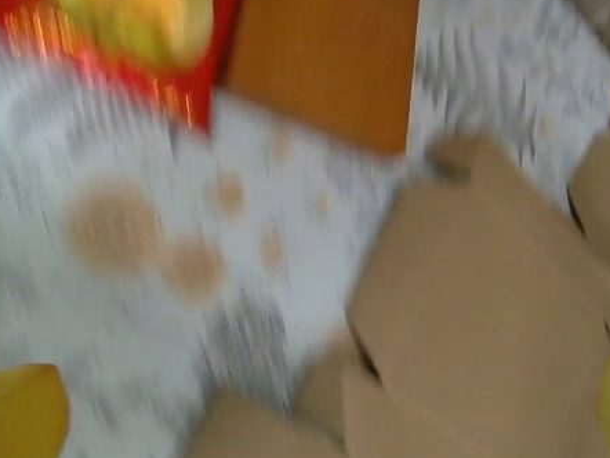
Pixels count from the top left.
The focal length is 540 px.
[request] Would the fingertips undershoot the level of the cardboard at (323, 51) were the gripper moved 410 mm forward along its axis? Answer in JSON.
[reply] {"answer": false}
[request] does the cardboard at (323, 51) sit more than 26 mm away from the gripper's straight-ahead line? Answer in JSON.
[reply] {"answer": false}
